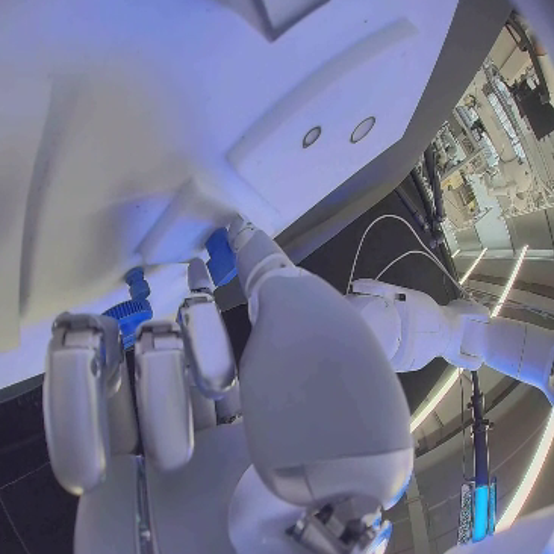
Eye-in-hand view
> Please report the distance between the lens and pixel (283, 97). Report lengths in metres.
About 0.080 meters.
> So how far away from us is pixel (235, 96) in this picture, in metres?
About 0.066 meters.
> Distance from camera: which is greater, pixel (114, 147) or pixel (136, 258)?
Pixel (136, 258).
